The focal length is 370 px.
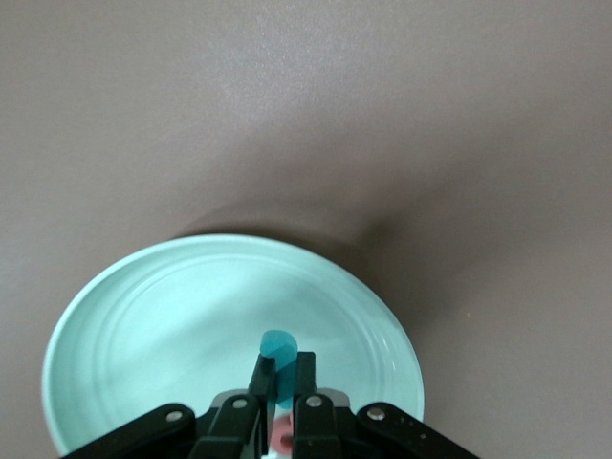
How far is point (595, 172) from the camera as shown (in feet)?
0.605

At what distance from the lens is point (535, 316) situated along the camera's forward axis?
8.11 inches

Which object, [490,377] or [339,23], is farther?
[490,377]

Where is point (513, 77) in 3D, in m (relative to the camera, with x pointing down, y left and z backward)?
(-0.073, -0.096, -0.172)

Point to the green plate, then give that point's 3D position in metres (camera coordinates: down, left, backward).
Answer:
(142,316), at (0.046, 0.091, -0.202)

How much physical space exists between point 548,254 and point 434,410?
11.3 cm

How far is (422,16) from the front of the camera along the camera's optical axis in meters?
0.165

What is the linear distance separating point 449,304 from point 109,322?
18.6cm

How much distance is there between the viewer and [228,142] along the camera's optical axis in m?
0.181

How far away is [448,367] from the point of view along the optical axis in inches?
8.48

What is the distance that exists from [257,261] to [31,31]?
147mm

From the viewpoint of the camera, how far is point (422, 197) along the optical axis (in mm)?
188

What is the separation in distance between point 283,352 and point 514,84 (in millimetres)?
161

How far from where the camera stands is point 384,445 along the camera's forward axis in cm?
9.9

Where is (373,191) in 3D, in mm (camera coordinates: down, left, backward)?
(-21, -32, -187)

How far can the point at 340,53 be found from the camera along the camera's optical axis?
0.556 ft

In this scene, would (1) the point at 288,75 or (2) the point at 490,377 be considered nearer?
(1) the point at 288,75

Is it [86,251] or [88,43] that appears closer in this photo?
[88,43]
